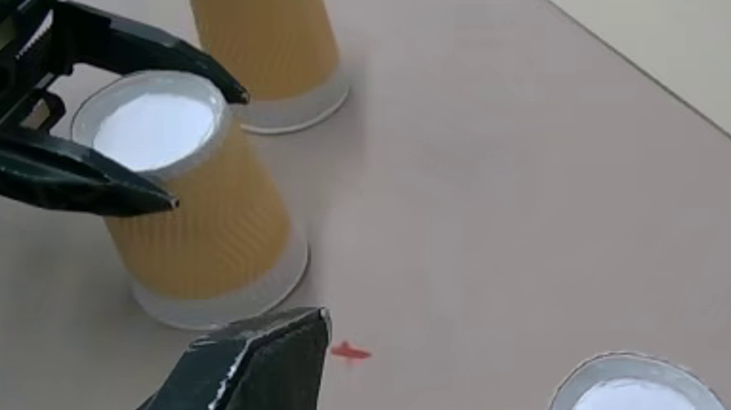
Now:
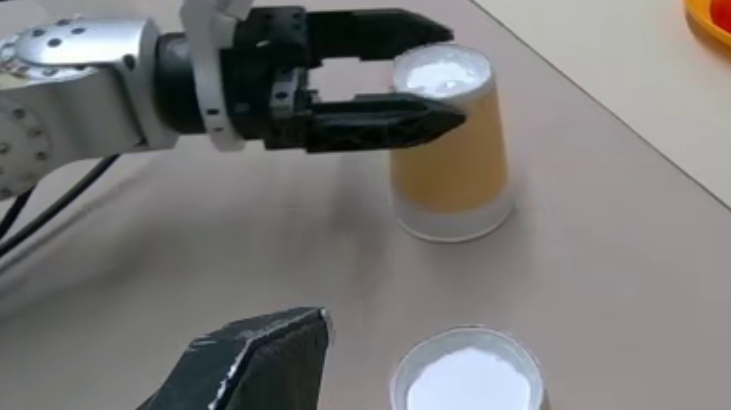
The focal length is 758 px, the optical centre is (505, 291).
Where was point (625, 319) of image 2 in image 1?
[544, 193]
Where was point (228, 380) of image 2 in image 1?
on the gripper
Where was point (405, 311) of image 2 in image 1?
[310, 196]
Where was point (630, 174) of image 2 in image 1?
[547, 46]
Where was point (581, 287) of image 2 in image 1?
[497, 162]
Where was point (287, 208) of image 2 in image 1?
hidden
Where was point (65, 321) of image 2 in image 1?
out of view
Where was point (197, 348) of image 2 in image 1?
on the gripper
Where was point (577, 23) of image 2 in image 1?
out of view
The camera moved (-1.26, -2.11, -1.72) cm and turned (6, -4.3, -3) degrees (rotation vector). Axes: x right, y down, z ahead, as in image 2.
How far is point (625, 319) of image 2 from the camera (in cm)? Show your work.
In image 1: (544, 193)
Lens distortion: small
With the camera's turn undone = (544, 193) rotated by (-6, 4.3, 3) degrees = (604, 276)
Parallax in y = 276 − 319 = -43 px
Pixels from centre = 276 − 291 = -15 px
Depth = (focal length × move down − pixels from centre × move ahead) ÷ parallax = (758 × (-2.11) − (-15) × (-1.72)) ÷ (-43) = (-1599.38 − 25.8) ÷ (-43) = -1625.18 ÷ (-43) = 37.8 cm
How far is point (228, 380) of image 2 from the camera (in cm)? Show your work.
In image 1: it moves with the camera, so can't triangulate
Depth ≈ 7.1 cm
